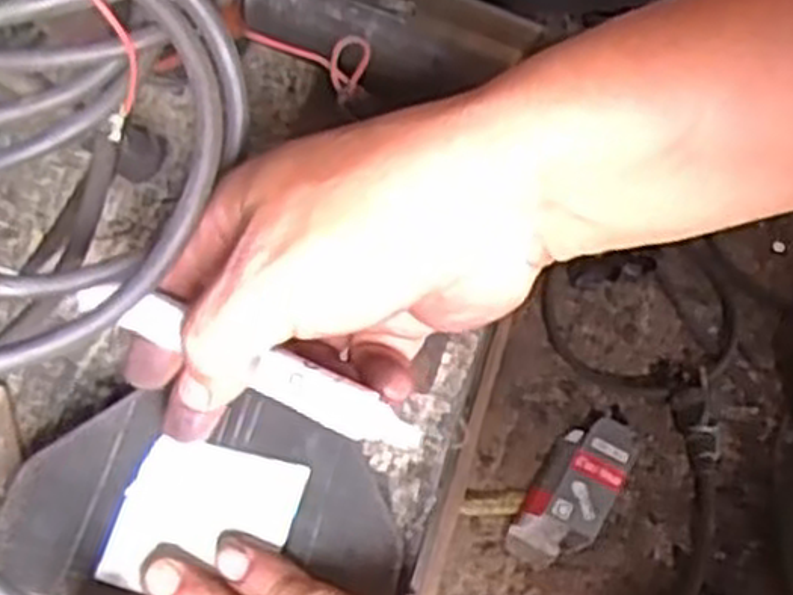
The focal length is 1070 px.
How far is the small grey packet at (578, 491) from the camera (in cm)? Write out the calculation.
Endpoints: (614, 416), (534, 566)
Physical size ≈ 11.4 cm
Size in pixels = √((614 - 534)² + (566 - 416)²) = 170 px
Depth = focal length · physical size / size in pixels = 1070 · 11.4 / 170 = 71.8 cm
